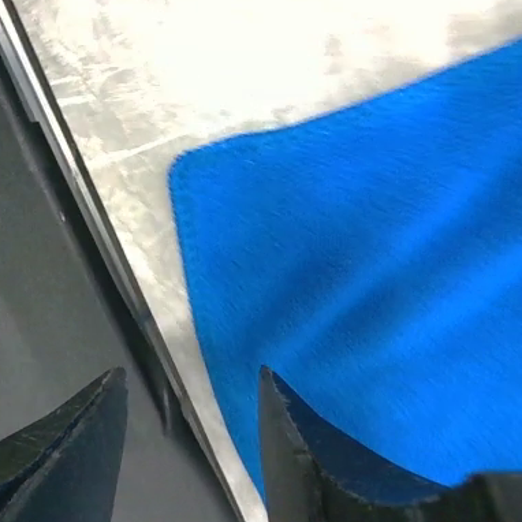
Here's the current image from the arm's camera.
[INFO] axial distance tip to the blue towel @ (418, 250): 1.7cm.
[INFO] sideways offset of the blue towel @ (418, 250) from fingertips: Right 5.8cm.
